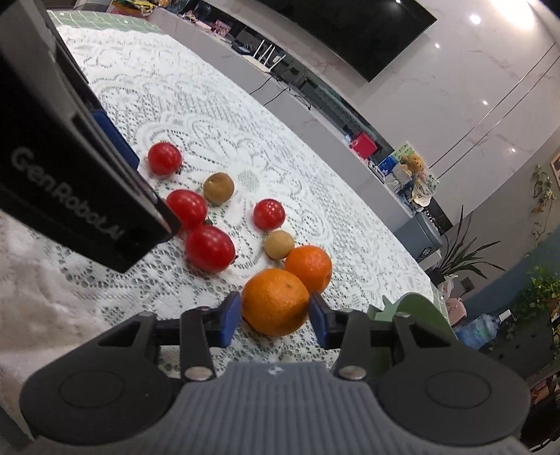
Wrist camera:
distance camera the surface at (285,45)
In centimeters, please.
144.3 cm from the camera.
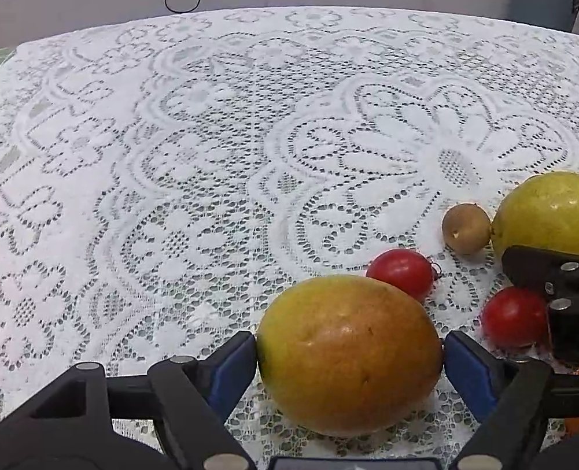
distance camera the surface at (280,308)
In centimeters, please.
13.8 cm from the camera.
